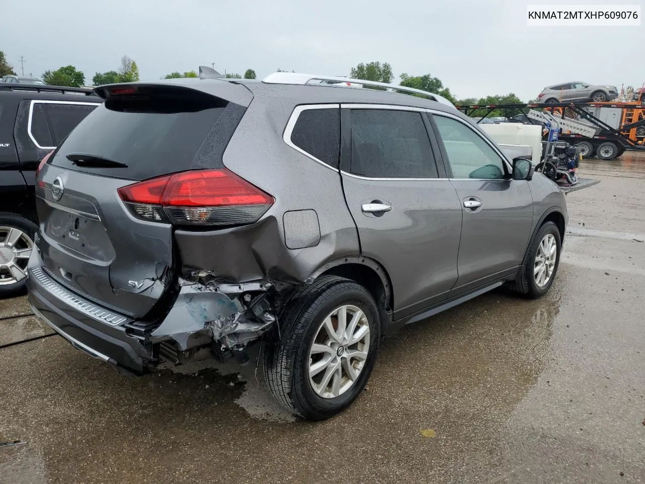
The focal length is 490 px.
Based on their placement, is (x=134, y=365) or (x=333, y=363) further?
(x=333, y=363)

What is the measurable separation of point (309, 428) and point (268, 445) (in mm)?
262

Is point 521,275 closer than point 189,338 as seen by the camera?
No

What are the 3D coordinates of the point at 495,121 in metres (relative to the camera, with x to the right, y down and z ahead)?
(7.95, -5.54, 22.52)

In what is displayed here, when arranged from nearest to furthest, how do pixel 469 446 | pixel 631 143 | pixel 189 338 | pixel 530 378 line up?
pixel 189 338 < pixel 469 446 < pixel 530 378 < pixel 631 143

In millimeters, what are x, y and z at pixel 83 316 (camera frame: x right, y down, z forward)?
(-1170, 364, 2404)

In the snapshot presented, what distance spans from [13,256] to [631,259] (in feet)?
22.5

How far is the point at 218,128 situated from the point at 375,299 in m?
1.40

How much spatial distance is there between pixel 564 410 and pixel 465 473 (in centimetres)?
94

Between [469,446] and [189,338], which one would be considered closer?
[189,338]

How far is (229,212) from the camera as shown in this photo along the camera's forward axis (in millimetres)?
2207

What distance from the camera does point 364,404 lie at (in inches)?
116

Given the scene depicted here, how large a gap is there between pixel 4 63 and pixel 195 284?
280 feet

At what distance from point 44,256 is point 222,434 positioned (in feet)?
4.87

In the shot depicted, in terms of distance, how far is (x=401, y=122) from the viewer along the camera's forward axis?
3182 mm

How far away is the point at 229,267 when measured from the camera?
88.4 inches

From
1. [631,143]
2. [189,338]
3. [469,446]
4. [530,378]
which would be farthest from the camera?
[631,143]

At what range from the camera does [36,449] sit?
2475 mm

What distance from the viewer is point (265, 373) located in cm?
252

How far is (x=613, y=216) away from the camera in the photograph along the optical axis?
9.10 metres

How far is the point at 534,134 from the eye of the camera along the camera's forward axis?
12969 millimetres

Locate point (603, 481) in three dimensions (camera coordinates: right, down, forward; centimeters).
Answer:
(135, 115, 236)

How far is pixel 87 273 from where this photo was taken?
98.3 inches
